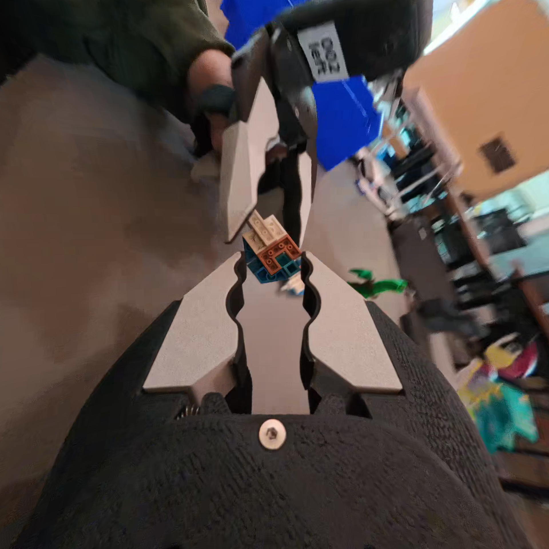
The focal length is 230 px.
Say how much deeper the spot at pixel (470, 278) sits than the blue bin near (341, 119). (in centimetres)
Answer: About 134.8 cm
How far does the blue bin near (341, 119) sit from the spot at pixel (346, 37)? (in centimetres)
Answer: About 24.7 cm
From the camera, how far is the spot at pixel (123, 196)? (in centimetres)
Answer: About 17.2 cm
